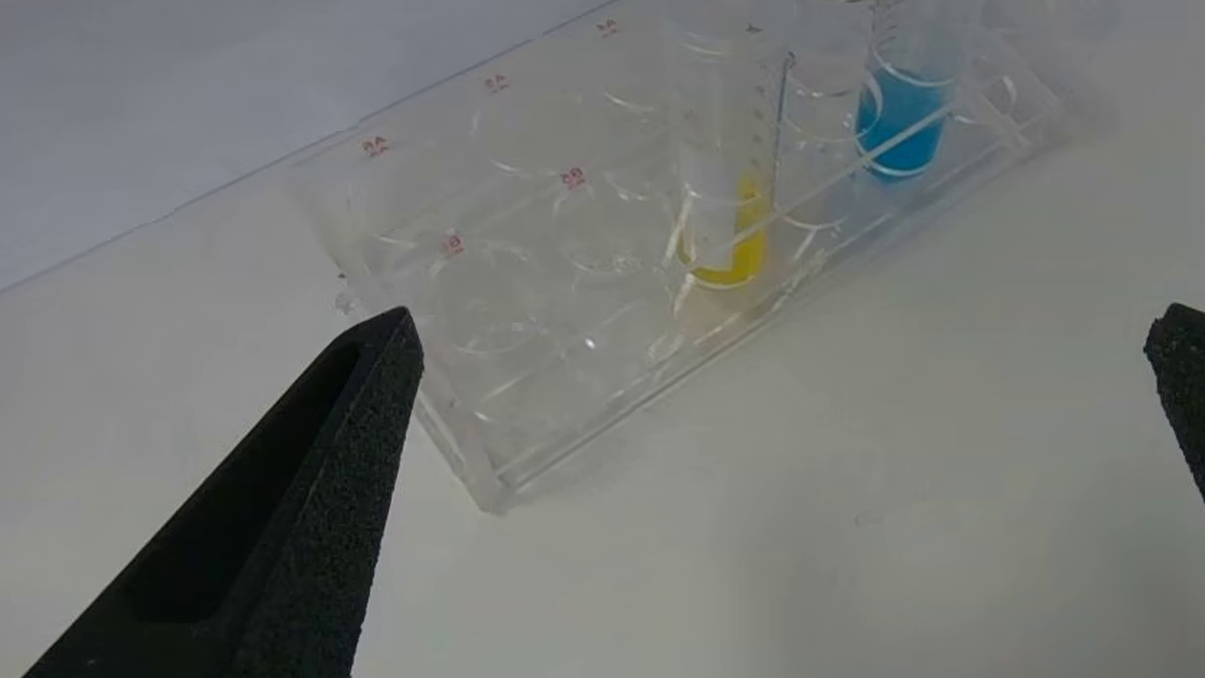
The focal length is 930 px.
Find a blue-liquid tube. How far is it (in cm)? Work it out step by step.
Location: (929, 7)
Edge pixels: (875, 7), (974, 28)
Size in the image = sqrt((974 - 875)^2 + (28 - 7)^2) = 101 px
True size: about 2.8 cm
Depth = focal length * true size / size in the image = 930 * 2.8 / 101 = 25.8 cm
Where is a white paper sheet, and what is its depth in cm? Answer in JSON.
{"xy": [123, 94], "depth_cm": 31.3}
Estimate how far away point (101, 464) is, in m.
0.269
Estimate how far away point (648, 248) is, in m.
0.316
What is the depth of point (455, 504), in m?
0.277
